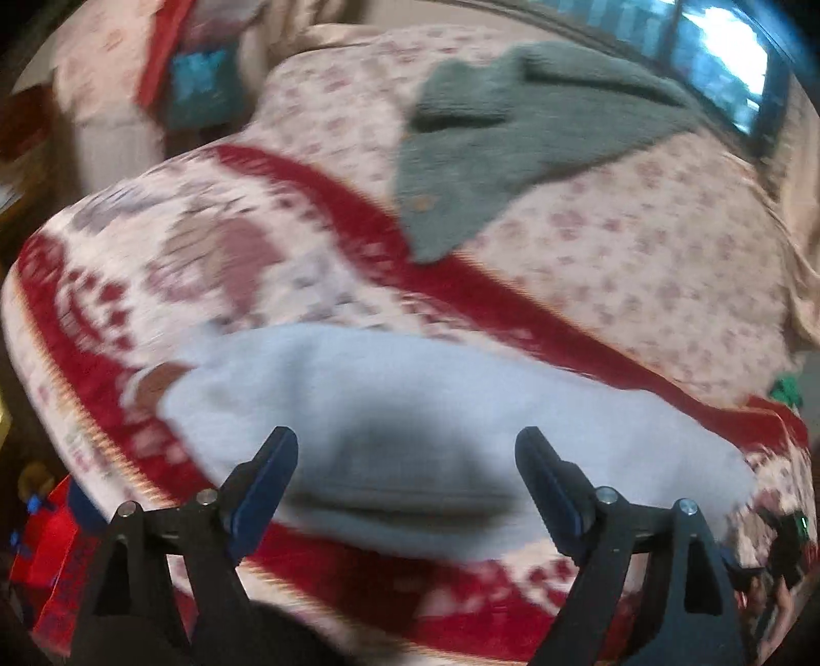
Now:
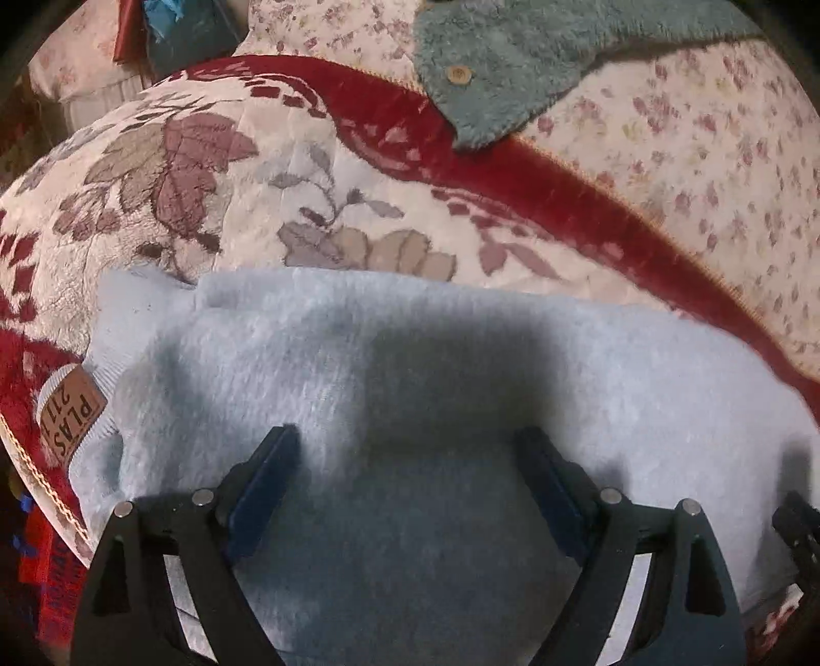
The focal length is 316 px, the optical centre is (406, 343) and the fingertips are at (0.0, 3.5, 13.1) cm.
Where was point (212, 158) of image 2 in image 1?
[258, 260]
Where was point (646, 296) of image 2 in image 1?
[546, 364]
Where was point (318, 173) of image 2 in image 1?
[323, 278]
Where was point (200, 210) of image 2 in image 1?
[252, 298]
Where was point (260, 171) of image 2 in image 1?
[288, 274]
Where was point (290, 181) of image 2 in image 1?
[306, 283]
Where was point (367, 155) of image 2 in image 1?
[355, 265]
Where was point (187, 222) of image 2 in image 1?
[245, 305]
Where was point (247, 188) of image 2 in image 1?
[280, 286]
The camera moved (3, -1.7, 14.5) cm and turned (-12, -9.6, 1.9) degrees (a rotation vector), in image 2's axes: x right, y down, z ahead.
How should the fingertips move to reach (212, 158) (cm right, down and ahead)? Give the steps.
Same point in image 1: (258, 260)
Lens distortion: too large to triangulate
Depth by eye: about 17.9 cm
Right of the camera: about -15.1 cm
Down from the camera: about -14.5 cm
From the fingertips = (right, down, depth) - fingertips = (-15.1, -14.5, 17.9) - (0.0, 3.5, 13.1) = (-15.1, -18.0, 4.8) cm
Between the fingers? no
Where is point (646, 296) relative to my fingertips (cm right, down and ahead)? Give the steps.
Same point in image 1: (546, 364)
Lens distortion: too large to triangulate
Depth by eye: about 23.5 cm
Right of the camera: about 23.0 cm
Down from the camera: about -4.6 cm
From the fingertips = (right, down, depth) - fingertips = (23.0, -4.6, 23.5) - (0.0, 3.5, 13.1) = (23.0, -8.1, 10.4) cm
Between the fingers? no
